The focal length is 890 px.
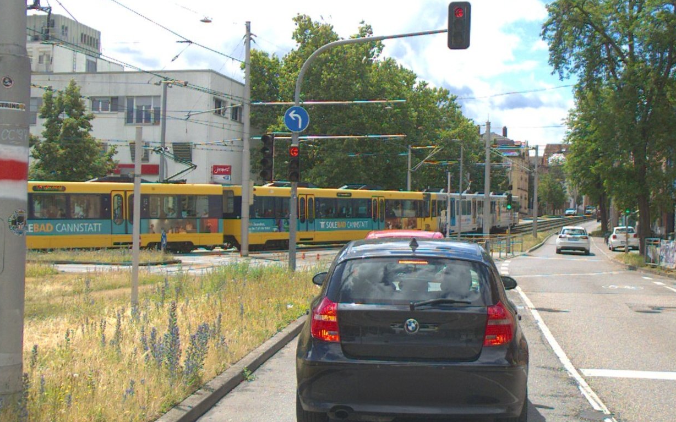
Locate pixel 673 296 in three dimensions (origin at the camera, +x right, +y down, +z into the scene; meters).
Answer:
(7.81, 1.90, 20.45)

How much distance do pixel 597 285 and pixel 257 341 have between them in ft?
50.1

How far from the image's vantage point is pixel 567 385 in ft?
29.2

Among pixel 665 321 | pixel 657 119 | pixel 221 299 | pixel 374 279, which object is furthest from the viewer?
pixel 657 119

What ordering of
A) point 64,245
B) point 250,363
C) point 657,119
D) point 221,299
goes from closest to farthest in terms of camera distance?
point 250,363
point 221,299
point 657,119
point 64,245

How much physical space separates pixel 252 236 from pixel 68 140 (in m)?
21.8

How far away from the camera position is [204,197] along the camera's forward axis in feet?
158

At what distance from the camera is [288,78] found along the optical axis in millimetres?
78169

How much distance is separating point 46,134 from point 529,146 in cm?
3572

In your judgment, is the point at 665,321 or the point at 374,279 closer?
the point at 374,279

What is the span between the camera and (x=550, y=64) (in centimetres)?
4026

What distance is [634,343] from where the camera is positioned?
12.2 m

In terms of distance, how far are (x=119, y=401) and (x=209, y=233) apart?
39704 mm

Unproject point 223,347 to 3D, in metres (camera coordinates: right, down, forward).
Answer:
(-1.21, 1.37, 9.41)

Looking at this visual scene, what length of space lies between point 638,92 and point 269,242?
21.1m

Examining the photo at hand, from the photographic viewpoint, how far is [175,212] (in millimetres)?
45858

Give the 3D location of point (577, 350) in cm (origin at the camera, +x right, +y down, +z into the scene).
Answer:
(314, 174, 1154)

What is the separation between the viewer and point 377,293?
21.7 feet

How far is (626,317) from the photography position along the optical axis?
1561 centimetres

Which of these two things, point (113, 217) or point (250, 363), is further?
point (113, 217)

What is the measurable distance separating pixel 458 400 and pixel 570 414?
208 cm

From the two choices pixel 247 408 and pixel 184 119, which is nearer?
pixel 247 408

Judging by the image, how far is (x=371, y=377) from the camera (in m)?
5.91
